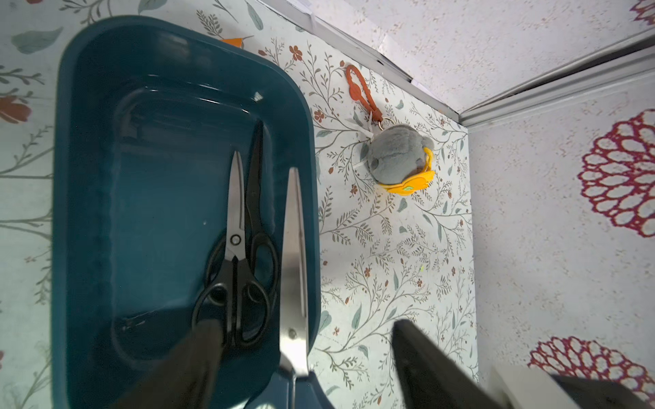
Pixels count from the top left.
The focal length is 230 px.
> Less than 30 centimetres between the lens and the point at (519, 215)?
No.
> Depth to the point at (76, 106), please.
Roughly 13.8 centimetres.
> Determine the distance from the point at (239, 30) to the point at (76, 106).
My estimate is 16.6 centimetres.
